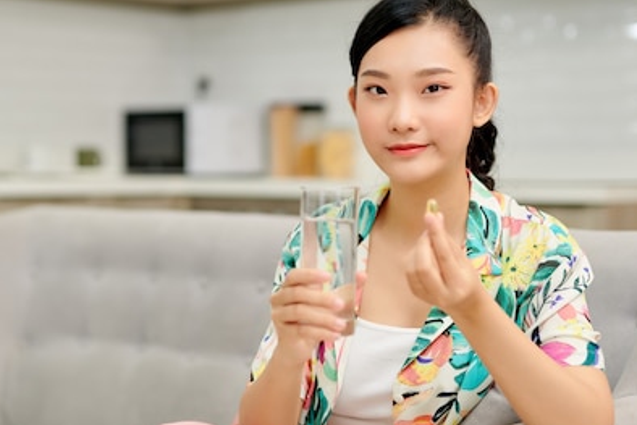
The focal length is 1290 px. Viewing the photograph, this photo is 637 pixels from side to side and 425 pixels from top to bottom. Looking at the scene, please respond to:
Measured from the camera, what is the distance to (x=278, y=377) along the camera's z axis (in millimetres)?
1650

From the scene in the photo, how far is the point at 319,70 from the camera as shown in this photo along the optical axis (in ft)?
18.1

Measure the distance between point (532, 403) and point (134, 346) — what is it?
1241mm

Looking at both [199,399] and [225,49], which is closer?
[199,399]

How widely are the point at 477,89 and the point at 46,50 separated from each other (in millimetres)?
4019

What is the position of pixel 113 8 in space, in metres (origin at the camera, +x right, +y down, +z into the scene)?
(-0.92, -0.91, 5.75)

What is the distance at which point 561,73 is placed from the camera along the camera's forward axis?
188 inches

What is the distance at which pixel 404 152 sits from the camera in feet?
5.41

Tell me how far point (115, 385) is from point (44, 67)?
3171 millimetres

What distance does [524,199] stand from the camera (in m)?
3.98

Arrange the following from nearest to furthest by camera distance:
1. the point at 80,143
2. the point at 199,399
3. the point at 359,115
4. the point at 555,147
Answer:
the point at 359,115 → the point at 199,399 → the point at 555,147 → the point at 80,143

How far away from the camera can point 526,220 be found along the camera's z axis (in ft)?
5.66

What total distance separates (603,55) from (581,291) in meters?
3.16

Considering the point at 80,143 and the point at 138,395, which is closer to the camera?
the point at 138,395

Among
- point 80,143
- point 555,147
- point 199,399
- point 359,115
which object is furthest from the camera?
point 80,143

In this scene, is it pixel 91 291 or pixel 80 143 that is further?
pixel 80 143

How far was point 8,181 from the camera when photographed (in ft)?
14.9

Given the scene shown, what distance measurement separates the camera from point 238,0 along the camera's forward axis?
5.80 meters

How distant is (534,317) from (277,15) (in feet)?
13.7

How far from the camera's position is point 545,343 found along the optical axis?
1.62 metres

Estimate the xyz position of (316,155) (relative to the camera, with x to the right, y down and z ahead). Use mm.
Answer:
(-10, -235, 5373)

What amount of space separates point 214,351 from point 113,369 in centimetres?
25

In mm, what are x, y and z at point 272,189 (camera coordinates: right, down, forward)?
(-167, -82, 4672)
